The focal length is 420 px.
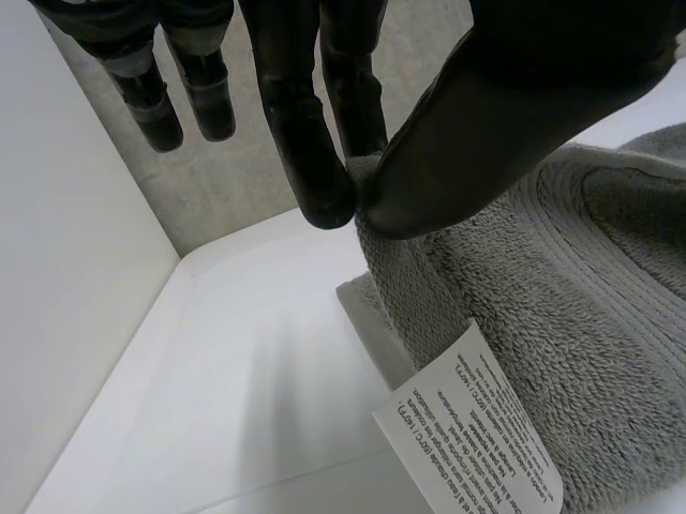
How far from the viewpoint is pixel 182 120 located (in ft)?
2.141

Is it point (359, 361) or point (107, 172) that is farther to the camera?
point (107, 172)

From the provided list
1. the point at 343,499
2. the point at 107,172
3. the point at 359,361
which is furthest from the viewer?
the point at 107,172

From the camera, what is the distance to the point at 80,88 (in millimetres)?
612

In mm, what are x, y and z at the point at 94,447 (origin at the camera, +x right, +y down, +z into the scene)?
(-195, 146, 327)

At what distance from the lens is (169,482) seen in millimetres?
263

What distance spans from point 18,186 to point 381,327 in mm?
377

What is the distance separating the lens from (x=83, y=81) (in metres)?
0.613

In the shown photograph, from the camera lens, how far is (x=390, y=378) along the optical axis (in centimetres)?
27.1

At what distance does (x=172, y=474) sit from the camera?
269 millimetres

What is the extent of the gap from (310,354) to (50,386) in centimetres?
22.8

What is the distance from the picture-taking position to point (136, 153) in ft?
2.177

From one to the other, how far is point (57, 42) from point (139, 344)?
457mm

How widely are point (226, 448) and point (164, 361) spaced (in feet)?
0.565

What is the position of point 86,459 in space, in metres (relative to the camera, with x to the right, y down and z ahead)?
(-0.196, 0.152, 0.317)

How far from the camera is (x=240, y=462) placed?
0.258 m

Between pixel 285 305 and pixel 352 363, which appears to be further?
pixel 285 305
